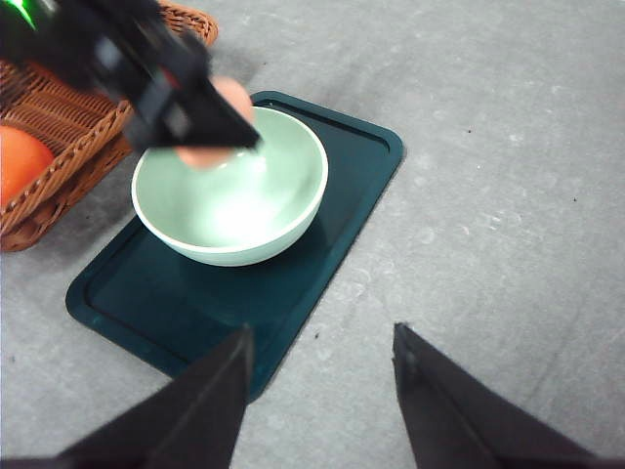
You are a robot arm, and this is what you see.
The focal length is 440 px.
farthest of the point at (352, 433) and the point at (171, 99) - the point at (352, 433)
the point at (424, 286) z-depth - 12.7 in
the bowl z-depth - 13.6 in
